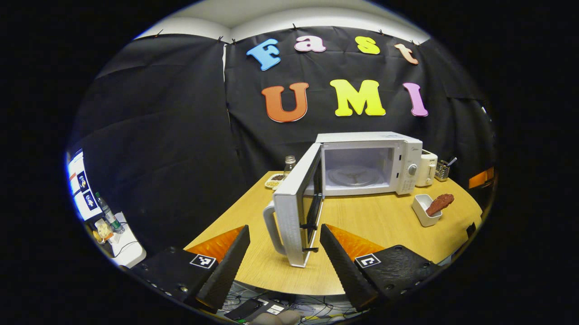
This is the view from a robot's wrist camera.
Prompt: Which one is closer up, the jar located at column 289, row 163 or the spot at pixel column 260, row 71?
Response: The nearer one is the jar located at column 289, row 163.

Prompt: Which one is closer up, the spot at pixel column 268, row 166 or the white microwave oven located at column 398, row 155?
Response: The nearer one is the white microwave oven located at column 398, row 155.

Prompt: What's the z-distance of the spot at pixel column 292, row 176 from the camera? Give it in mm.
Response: The depth is 221 mm.

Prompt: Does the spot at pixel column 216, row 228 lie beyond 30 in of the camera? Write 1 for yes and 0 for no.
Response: 0

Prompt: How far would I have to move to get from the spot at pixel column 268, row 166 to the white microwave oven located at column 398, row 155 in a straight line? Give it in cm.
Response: They're about 78.6 cm apart.

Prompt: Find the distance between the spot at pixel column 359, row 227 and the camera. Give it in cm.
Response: The depth is 34.6 cm.

